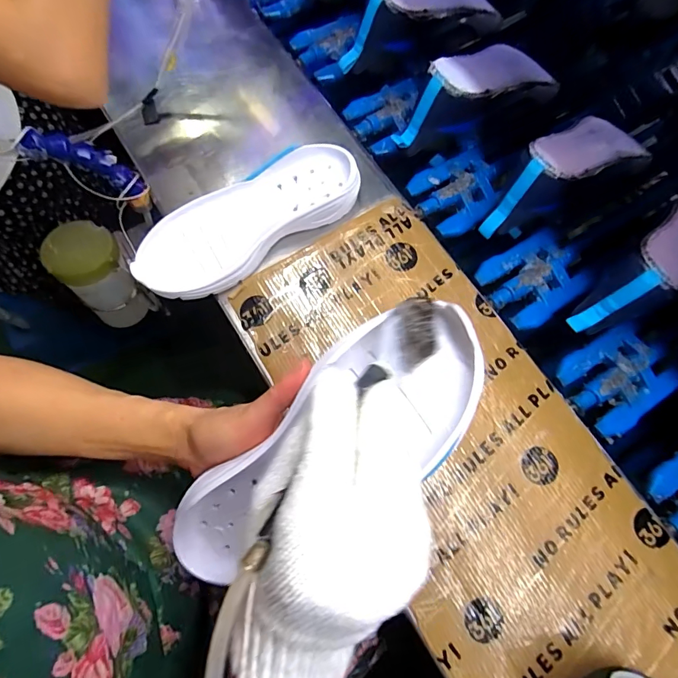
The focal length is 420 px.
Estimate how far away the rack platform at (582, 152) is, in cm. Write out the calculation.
Opposite edges: (529, 148), (650, 156)
Real span ≈ 13.4 cm
Span in pixels = √((650 - 529)² + (156 - 148)²) = 121 px
Distance = focal length × real span / span in pixels = 420 × 13.4 / 121 = 46.5 cm
